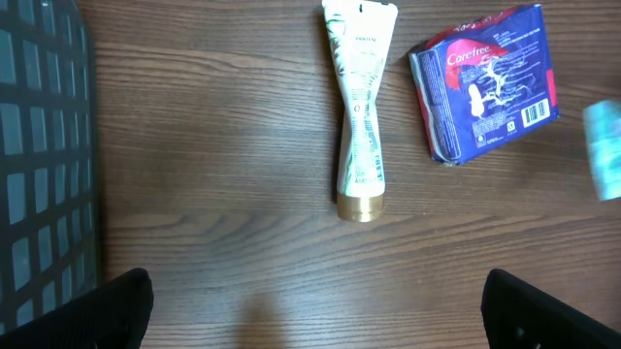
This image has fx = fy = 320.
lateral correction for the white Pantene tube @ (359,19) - 4.3 cm to the right
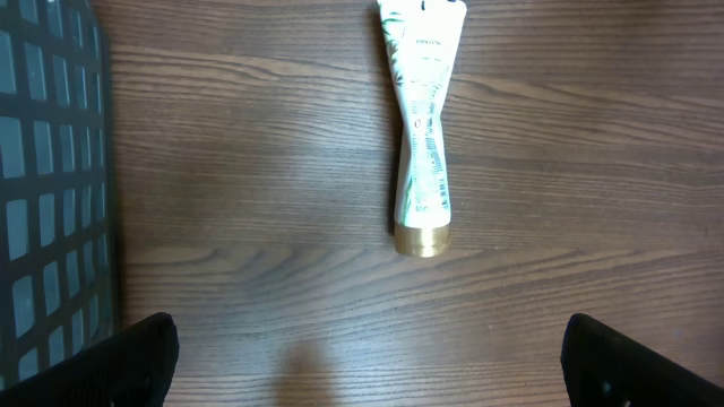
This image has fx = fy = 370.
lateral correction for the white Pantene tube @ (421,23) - 4.5 cm to the right
